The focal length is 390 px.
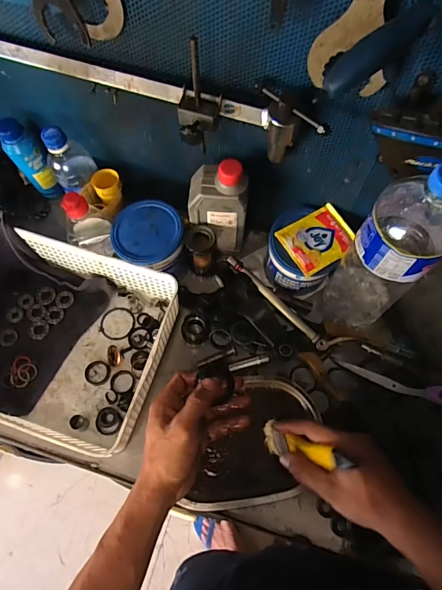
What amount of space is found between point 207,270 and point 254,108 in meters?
0.26

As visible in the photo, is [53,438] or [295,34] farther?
[53,438]

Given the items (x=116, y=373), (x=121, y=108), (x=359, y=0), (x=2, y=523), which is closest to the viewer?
(x=359, y=0)

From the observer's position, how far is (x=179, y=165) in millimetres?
577

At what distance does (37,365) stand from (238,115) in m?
0.43

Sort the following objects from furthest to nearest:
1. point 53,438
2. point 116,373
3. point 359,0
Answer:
point 116,373
point 53,438
point 359,0

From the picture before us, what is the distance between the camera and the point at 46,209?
2.226 ft

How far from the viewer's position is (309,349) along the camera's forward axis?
57.5cm

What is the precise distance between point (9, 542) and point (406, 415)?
1.28m

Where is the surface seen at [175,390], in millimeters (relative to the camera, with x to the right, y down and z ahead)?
(-53, 110, 452)

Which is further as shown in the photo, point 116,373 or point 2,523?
point 2,523

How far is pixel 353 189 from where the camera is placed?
1.731 feet

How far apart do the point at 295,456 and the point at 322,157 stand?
362 millimetres

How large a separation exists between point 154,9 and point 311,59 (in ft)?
0.54

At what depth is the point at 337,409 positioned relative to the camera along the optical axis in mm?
538

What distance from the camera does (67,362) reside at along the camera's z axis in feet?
1.88

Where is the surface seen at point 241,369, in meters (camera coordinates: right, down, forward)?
(0.030, 0.106, 0.563)

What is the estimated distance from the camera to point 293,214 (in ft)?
1.87

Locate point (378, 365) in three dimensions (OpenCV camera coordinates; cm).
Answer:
(23.0, 10.3, 57.5)

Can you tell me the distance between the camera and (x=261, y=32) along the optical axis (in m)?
0.39

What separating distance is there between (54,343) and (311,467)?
395 mm

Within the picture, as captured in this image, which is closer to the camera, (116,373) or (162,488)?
(162,488)

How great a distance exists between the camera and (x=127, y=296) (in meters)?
0.61
